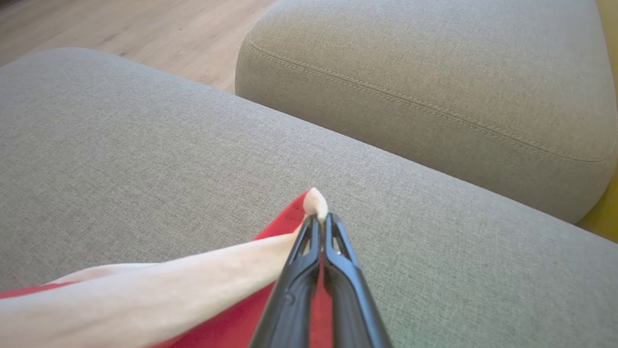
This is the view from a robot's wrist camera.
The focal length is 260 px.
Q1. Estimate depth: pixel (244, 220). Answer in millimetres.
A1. Looks like 197 millimetres.

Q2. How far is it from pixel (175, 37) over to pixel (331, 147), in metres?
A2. ~1.17 metres

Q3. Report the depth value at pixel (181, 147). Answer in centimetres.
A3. Maybe 25 centimetres.

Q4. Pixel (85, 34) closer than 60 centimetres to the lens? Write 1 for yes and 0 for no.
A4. 0

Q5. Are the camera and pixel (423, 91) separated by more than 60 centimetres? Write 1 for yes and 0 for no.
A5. 0

